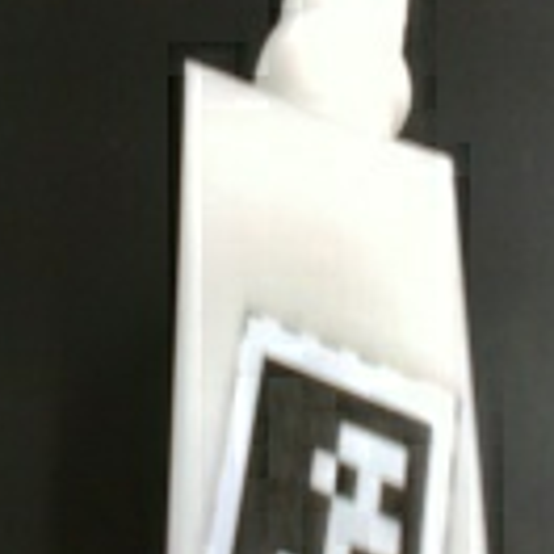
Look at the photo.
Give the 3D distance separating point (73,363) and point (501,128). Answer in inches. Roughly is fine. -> 3 inches
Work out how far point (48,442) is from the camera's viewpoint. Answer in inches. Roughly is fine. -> 4 inches
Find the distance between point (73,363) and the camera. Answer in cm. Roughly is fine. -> 12 centimeters
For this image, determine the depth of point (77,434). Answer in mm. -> 112 millimeters
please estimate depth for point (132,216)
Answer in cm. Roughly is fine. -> 12 centimeters
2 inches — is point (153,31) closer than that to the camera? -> no
